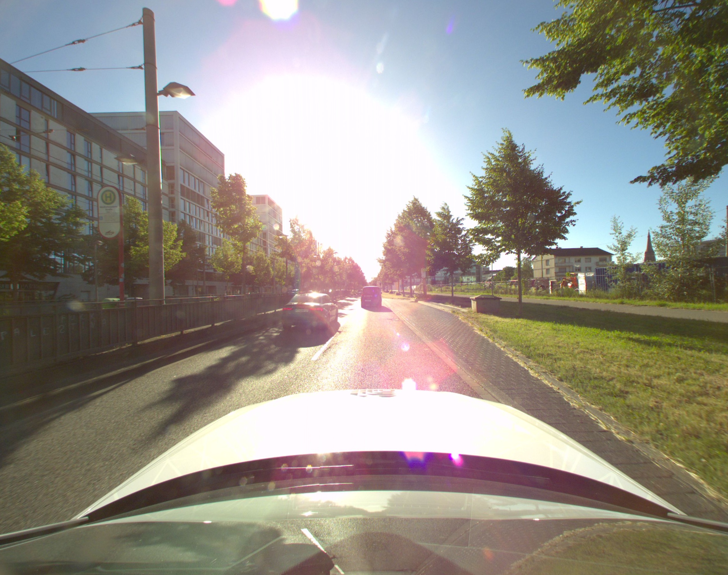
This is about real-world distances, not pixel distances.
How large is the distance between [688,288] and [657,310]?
4.24 metres

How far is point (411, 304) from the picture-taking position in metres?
24.7

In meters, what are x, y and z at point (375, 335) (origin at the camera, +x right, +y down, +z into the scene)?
(0.21, 1.61, 8.87)

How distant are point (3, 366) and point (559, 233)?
553 inches

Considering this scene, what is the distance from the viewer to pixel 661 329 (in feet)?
26.6

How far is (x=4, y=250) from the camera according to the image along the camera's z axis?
66.5 feet

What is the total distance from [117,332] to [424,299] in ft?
83.7

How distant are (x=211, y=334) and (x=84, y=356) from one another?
3.53m

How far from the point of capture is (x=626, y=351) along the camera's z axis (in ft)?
18.3

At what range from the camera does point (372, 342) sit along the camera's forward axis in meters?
7.73

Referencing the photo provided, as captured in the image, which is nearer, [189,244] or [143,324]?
[143,324]

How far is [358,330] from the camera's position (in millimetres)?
10124

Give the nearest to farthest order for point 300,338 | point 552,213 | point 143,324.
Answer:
point 143,324 → point 300,338 → point 552,213

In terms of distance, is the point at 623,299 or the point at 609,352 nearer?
the point at 609,352

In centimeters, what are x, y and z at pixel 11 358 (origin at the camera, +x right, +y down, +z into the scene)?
(-504, 100, 384)

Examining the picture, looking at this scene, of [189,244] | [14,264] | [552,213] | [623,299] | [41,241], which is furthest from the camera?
[189,244]

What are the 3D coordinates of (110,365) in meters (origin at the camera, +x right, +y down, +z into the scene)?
(-4.72, 1.44, 4.96)

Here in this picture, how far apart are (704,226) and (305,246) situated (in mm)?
25062

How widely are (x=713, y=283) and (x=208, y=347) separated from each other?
23387 millimetres

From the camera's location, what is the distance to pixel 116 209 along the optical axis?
6069 millimetres

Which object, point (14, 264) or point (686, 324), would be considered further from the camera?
point (14, 264)

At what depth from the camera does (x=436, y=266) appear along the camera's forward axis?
21663mm

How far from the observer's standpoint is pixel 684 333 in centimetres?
741
